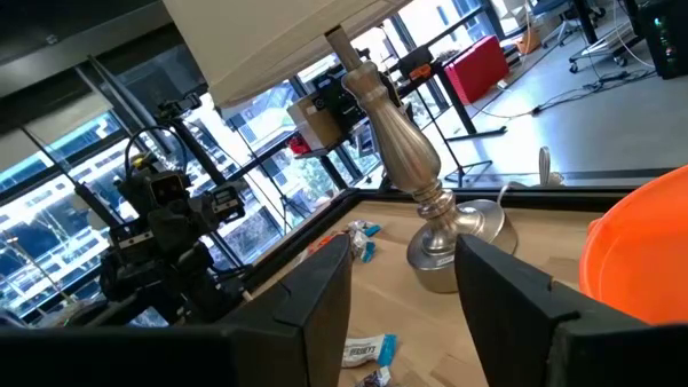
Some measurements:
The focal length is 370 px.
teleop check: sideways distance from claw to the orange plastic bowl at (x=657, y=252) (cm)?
right: 14.4
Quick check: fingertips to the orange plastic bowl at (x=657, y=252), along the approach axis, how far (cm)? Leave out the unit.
7.9
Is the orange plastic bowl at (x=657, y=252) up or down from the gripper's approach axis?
down
